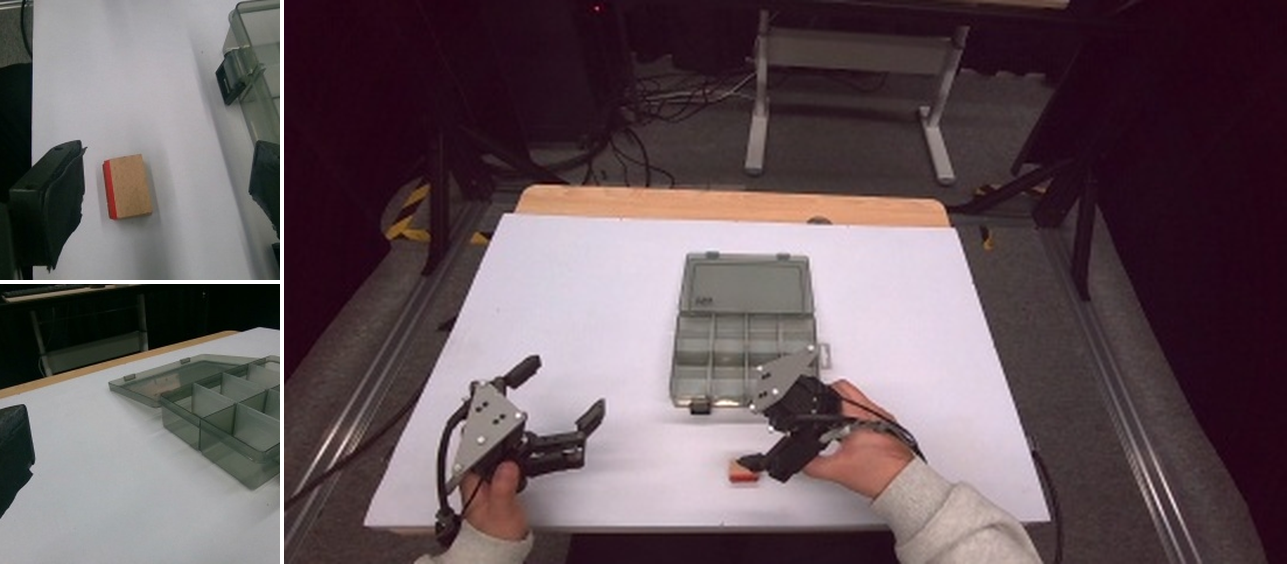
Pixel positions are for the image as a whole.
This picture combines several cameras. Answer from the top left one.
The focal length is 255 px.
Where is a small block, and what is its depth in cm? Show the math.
Pixel: (128, 187)
Endpoints: (122, 156), (131, 216)
Span in the image = sqrt((131 - 122)**2 + (216 - 156)**2) = 61 px
Actual span ~ 3.5 cm
Distance = focal length * actual span / span in the image = 255 * 3.5 / 61 = 14.6 cm
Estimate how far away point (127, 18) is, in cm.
21.0
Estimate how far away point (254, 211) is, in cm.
15.7
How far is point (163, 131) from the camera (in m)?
0.176
